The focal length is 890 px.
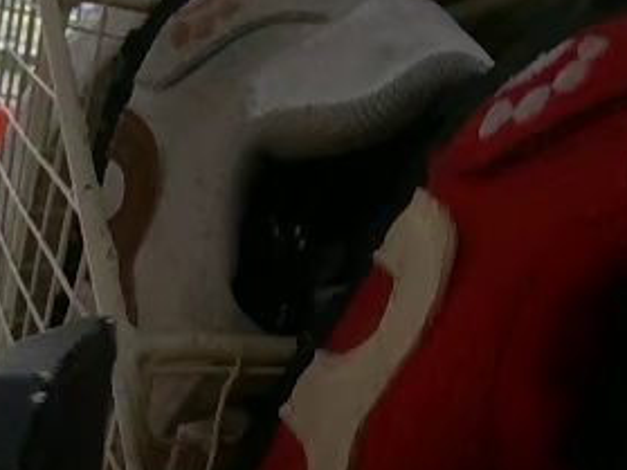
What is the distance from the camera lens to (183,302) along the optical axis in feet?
0.45

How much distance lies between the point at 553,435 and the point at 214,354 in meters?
0.06

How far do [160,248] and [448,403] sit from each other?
74 mm

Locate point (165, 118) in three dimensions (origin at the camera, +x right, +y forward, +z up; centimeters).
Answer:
(-2.6, 15.5, 2.0)

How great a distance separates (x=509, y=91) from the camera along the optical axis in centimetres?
10.3

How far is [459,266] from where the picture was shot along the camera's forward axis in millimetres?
86

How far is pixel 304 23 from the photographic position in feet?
0.48

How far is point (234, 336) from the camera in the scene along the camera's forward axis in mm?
131

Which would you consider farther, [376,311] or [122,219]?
[122,219]

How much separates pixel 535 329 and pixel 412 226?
2.1cm

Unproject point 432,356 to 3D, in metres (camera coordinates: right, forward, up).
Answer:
(0.011, 0.084, -0.011)

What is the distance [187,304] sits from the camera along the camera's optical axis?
13.6 cm

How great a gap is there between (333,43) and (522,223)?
69 millimetres

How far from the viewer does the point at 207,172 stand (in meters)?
0.14

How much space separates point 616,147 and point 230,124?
74 mm

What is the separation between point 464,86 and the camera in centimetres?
13.4

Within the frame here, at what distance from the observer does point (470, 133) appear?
0.10 meters

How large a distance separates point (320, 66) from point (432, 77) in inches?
0.70

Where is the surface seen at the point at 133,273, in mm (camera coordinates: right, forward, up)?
(-30, 147, -6)

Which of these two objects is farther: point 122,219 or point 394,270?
point 122,219

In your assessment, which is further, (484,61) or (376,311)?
(484,61)
